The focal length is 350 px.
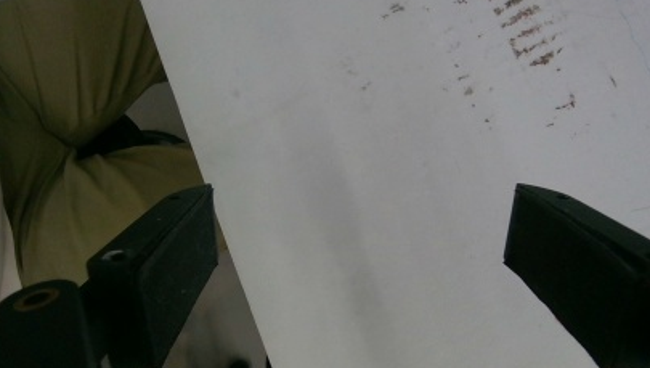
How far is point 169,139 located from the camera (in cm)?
77.2

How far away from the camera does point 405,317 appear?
221 millimetres

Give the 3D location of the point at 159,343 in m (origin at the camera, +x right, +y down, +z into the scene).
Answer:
(-0.033, 0.031, 0.069)

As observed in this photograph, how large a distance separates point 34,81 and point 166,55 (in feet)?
0.827

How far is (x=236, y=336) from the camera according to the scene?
0.842 m

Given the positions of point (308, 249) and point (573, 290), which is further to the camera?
point (308, 249)

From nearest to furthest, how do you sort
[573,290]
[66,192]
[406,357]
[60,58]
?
[573,290] → [406,357] → [66,192] → [60,58]

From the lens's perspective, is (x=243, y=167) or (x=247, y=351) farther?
(x=247, y=351)

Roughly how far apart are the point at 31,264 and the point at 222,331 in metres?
0.583

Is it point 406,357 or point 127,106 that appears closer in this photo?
point 406,357

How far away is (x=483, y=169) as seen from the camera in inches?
8.90

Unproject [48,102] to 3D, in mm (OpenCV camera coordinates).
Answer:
(-312, -93, 394)

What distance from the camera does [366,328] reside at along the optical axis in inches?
8.70

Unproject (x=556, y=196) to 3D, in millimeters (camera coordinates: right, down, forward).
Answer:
(57, 3, 84)

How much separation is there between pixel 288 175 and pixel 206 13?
0.419ft

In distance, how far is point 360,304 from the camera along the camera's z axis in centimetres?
22.2

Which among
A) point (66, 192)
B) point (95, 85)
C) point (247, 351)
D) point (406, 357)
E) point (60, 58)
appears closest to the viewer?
point (406, 357)

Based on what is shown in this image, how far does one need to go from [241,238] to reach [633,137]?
0.265m

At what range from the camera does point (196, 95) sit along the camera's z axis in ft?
0.776

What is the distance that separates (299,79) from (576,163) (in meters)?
0.191

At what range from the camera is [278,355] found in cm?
22.2

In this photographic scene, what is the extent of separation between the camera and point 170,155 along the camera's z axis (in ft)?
1.284
